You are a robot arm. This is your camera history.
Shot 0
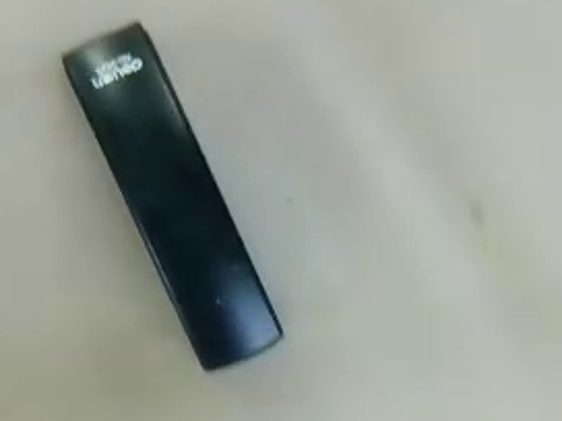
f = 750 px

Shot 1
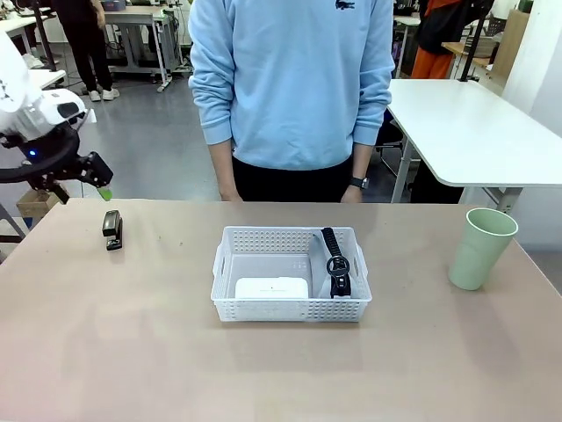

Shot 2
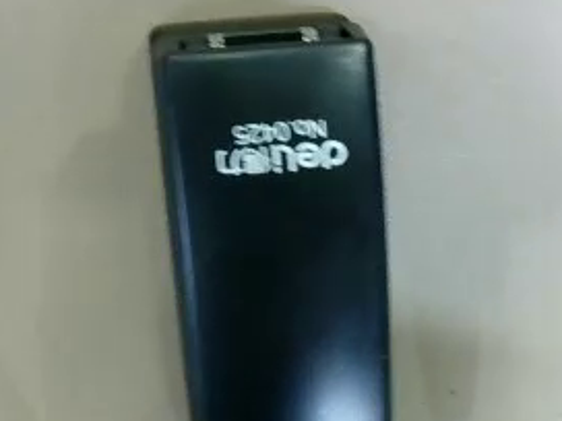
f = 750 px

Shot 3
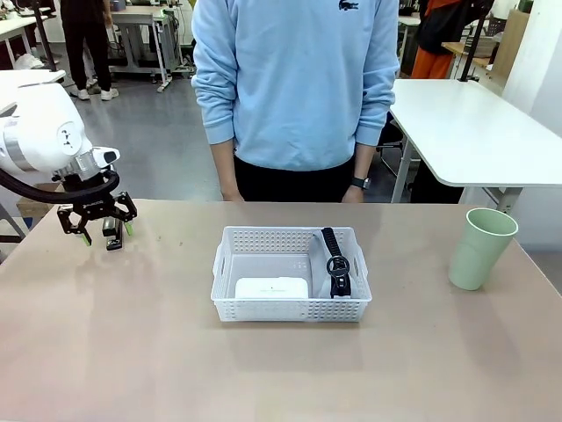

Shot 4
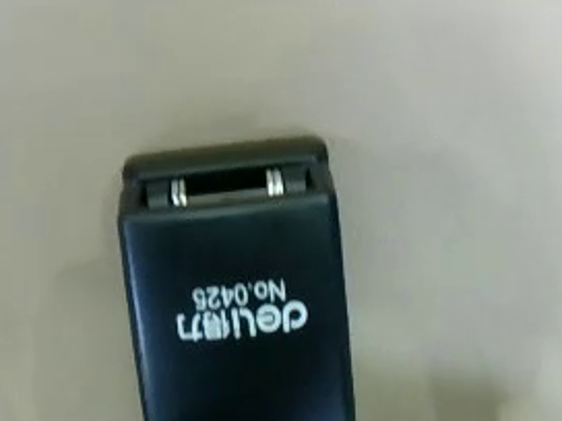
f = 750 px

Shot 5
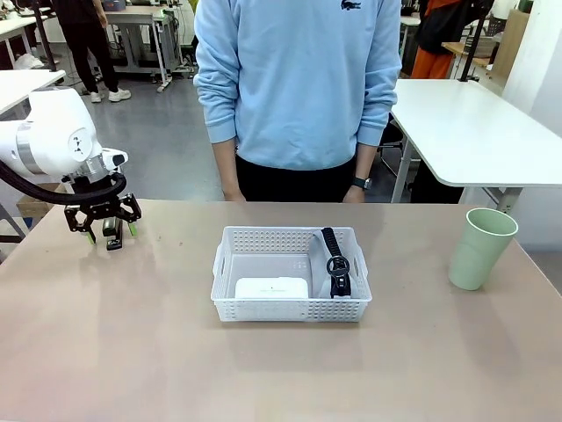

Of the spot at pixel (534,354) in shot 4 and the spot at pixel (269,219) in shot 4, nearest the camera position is the spot at pixel (269,219) in shot 4.
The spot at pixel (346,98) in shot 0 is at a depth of 30.6 centimetres.
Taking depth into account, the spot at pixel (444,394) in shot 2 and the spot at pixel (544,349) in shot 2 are 2.8 centimetres apart.
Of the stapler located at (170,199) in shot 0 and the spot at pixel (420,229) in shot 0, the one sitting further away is the spot at pixel (420,229) in shot 0.
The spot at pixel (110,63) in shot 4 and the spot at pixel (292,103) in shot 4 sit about 3.3 centimetres from each other.
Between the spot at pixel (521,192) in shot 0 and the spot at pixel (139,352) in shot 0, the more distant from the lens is the spot at pixel (521,192) in shot 0.
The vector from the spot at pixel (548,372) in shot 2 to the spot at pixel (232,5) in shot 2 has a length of 11.2 centimetres.
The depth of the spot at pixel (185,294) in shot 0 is 25.6 centimetres.
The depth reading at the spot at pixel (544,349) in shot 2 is 16.9 centimetres.
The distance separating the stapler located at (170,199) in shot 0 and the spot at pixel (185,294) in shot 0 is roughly 3.3 centimetres.
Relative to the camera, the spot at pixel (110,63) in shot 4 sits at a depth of 12.6 centimetres.
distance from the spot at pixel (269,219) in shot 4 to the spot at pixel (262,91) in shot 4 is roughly 3.2 centimetres
